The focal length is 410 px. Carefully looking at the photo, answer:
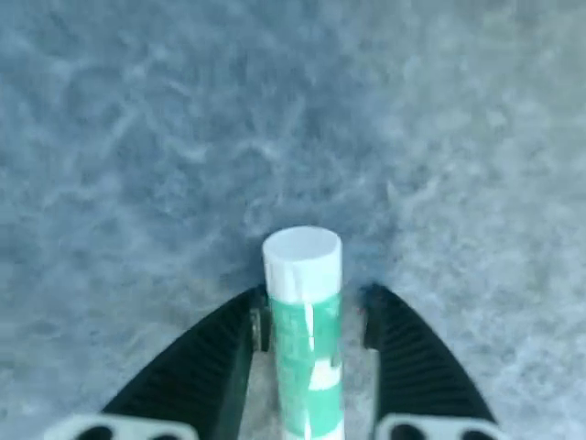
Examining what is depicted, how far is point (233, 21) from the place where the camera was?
0.095 m

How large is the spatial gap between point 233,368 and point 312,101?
67 millimetres

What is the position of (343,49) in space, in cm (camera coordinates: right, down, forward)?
(0.9, -4.0, 9.7)

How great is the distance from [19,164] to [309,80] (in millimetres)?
79

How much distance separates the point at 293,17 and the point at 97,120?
0.179 ft

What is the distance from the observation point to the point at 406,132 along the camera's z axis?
0.341 feet

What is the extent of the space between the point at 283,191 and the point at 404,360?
51 mm

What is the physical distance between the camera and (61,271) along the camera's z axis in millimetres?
121

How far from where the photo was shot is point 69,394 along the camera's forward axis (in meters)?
0.140

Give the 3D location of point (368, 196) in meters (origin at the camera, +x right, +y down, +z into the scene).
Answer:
(0.017, -0.006, 0.110)

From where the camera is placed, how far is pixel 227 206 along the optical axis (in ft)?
0.368

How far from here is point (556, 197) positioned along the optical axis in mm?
110

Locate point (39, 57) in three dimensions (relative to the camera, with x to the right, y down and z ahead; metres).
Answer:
(-0.064, -0.039, 0.099)

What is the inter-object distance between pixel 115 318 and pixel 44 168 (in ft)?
0.159

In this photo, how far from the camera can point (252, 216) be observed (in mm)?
113

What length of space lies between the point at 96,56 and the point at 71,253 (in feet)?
0.181

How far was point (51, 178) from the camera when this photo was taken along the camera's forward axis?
0.110 meters

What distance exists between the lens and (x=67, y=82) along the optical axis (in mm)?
101
